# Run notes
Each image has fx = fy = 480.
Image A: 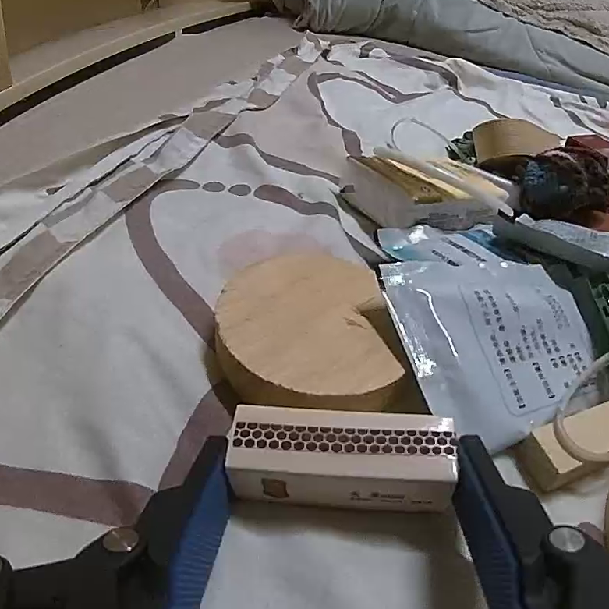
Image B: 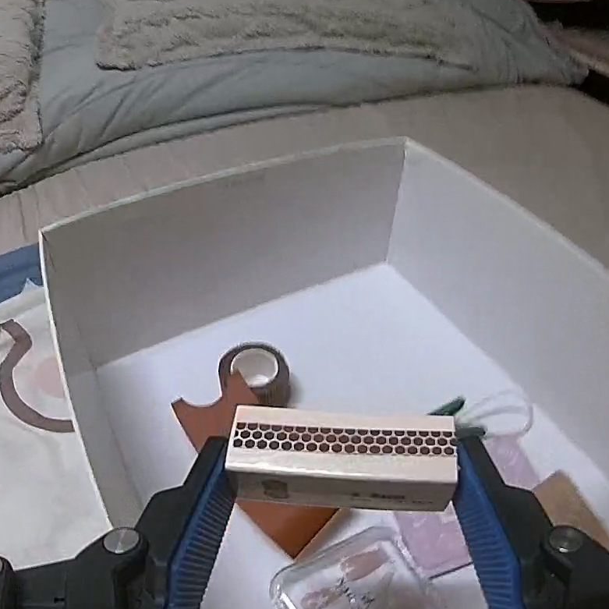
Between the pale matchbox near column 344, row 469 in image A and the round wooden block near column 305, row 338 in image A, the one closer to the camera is the pale matchbox.
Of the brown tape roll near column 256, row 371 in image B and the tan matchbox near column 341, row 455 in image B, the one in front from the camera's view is the tan matchbox.
